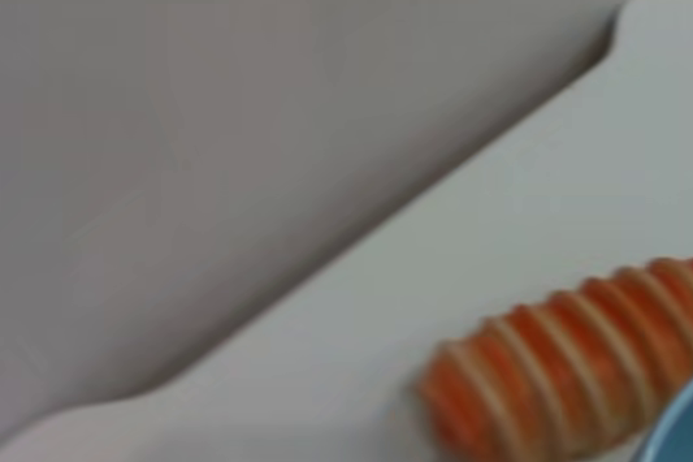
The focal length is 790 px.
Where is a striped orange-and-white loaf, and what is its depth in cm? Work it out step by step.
Location: (567, 375)
Edge pixels: (565, 292), (621, 439)
Size in pixels = √((621 − 565)² + (439 − 292)²) = 157 px
Physical size ≈ 6.0 cm
Distance from the camera = focal length × physical size / size in pixels = 790 × 6.0 / 157 = 30.2 cm
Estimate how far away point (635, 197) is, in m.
0.400
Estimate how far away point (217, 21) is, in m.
0.274
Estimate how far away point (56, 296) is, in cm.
30.1
